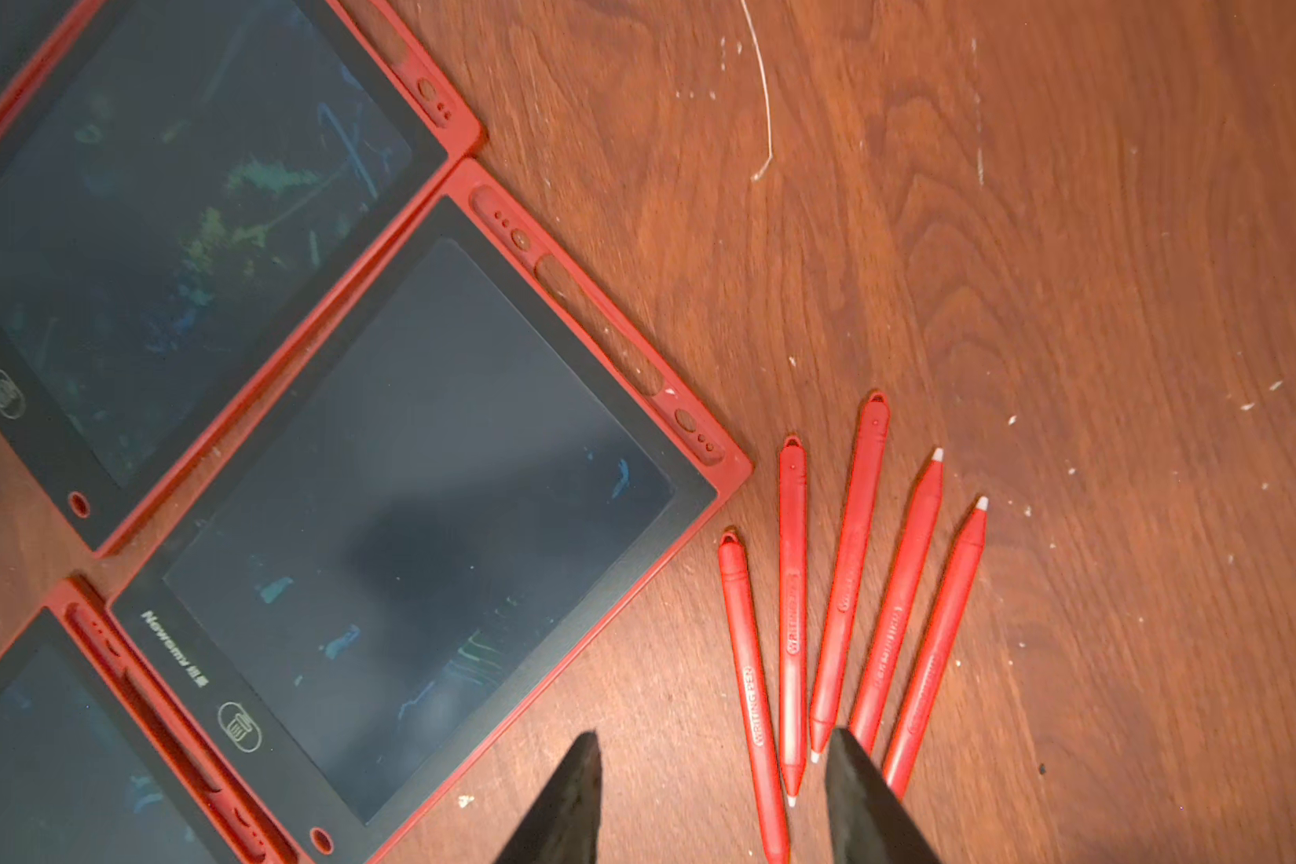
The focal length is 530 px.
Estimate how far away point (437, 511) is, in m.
0.189
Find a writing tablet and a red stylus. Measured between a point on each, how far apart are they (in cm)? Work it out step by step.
Writing tablet: at (458, 492), depth ≈ 18.8 cm
Red stylus: at (877, 410), depth ≈ 17.1 cm
Difference across the image ≈ 14.6 cm
Depth difference = 18.8 - 17.1 = 1.7 cm
Distance = √(difference across the image² + depth difference²) = √(14.6² + 1.7²) = 14.7 cm
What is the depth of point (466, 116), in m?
0.181
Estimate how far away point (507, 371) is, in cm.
18.4
